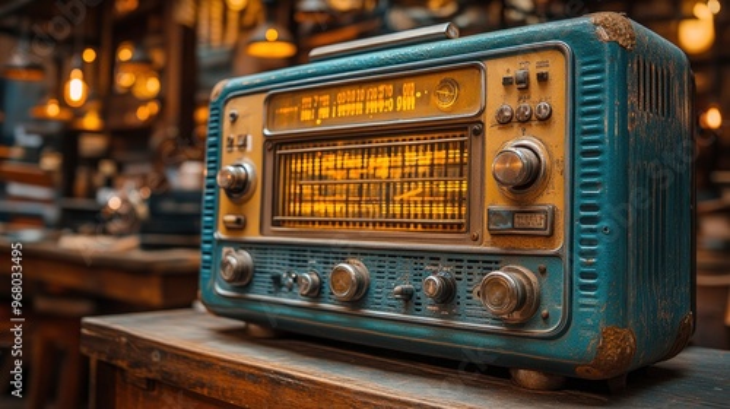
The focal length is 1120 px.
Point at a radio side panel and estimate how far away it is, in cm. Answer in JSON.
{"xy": [659, 196], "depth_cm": 88.3}
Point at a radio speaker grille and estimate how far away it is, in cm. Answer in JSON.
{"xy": [374, 183], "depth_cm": 97.1}
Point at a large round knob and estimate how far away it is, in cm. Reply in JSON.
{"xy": [510, 294], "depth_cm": 84.7}
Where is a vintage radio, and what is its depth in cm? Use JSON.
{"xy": [463, 197], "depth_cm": 91.0}
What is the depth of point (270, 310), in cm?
103.9
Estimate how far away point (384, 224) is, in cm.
96.1
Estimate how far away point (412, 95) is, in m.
0.951
